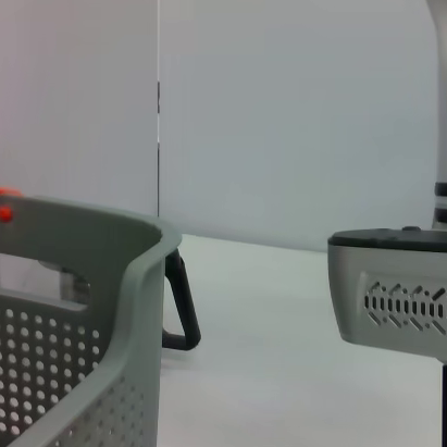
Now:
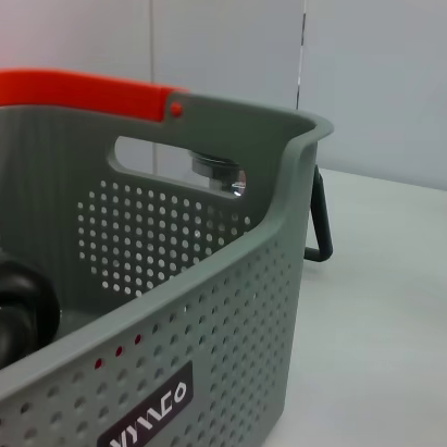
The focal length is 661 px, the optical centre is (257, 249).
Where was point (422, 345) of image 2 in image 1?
[298, 437]
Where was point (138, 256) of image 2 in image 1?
out of view
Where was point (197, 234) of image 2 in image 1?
[39, 350]
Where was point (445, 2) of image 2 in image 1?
[295, 70]
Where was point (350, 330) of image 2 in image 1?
[223, 428]
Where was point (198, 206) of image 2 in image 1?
[38, 319]
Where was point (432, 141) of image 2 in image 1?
[295, 204]
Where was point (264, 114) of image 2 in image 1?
[106, 220]
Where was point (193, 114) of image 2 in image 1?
[25, 219]
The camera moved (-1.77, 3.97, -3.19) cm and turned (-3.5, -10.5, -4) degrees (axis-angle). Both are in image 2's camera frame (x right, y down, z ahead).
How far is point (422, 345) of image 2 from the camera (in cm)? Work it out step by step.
Same point in image 1: (298, 437)
Lens distortion: small
Without the rotation = (298, 437) rotated by (3.5, 10.5, 4) degrees = (409, 405)
Parallax in y = 405 - 345 = 60 px
Pixels from centre = 405 - 249 = 156 px
Depth = (focal length · move down - pixels from centre · move ahead) / parallax = (661 · 3.97 - 156 · (-3.19)) / 60 = (2624.17 - (-497.64)) / 60 = 3121.81 / 60 = 52.0 cm
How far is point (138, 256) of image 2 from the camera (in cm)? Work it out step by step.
Same point in image 1: out of view, so can't triangulate
Estimated depth ≈ 48.7 cm
